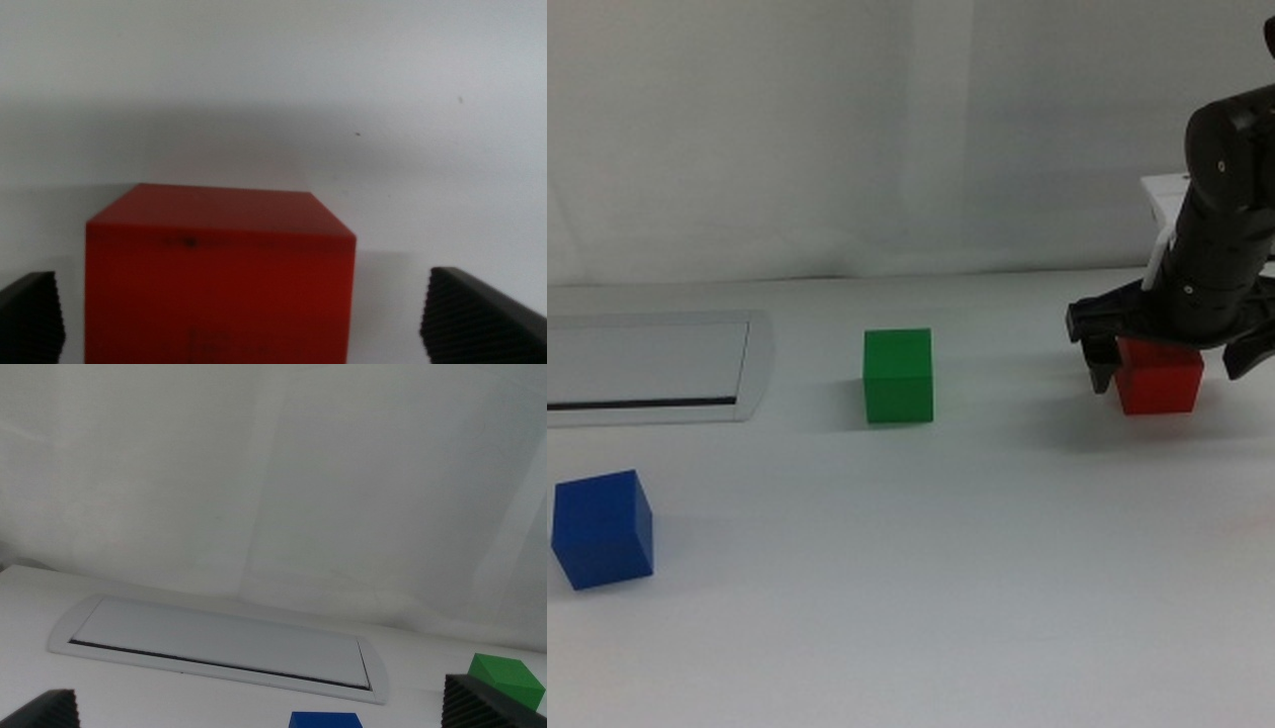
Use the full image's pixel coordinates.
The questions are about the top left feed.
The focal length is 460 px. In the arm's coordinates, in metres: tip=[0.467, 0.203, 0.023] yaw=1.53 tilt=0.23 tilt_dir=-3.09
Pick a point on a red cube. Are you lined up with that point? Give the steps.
Red cube: pixel (218, 270)
Where the gripper would land: (251, 302)
Gap right in the image ~ -0.008 m
Gap up in the image ~ 0.017 m
Image right, in the arm's axes = (cos(yaw), sin(yaw)) = (cos(1.53), sin(1.53)) = (0.041, 0.999)
Image up, in the arm's axes = (-sin(yaw), cos(yaw)) = (-0.999, 0.041)
Move = gap right * image right + gap up * image up = -0.008 * (0.041, 0.999) + 0.017 * (-0.999, 0.041) = (-0.017, -0.007) m
Goal = tip + move = (0.467, 0.203) + (-0.017, -0.007) = (0.450, 0.196) m
Length of the move = sqrt((-0.017)**2 + (-0.007)**2) = 0.018 m
Lined up (within 0.02 m)? 0.018 < 0.02, so yes
